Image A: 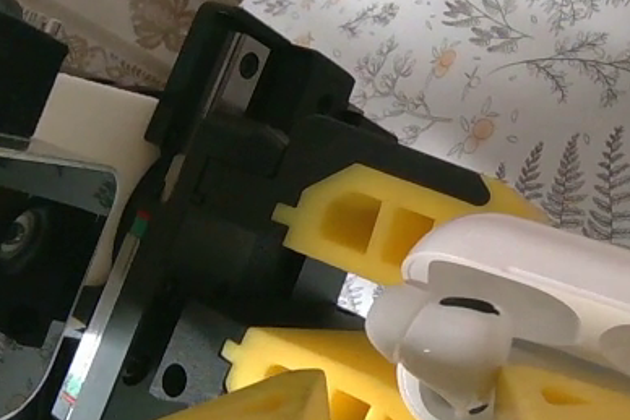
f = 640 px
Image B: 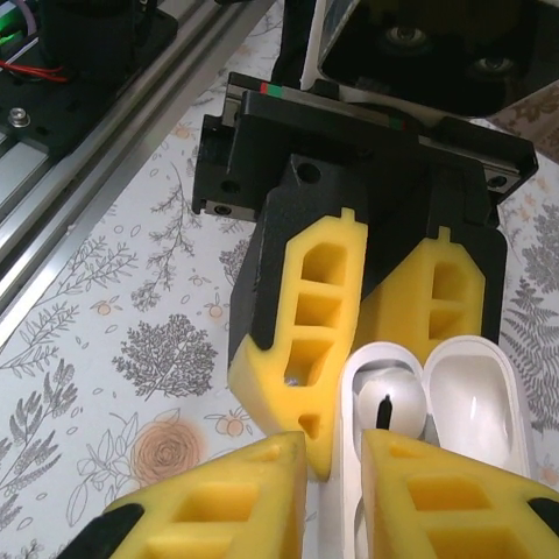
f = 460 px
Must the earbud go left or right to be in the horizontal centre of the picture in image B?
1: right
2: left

2: left

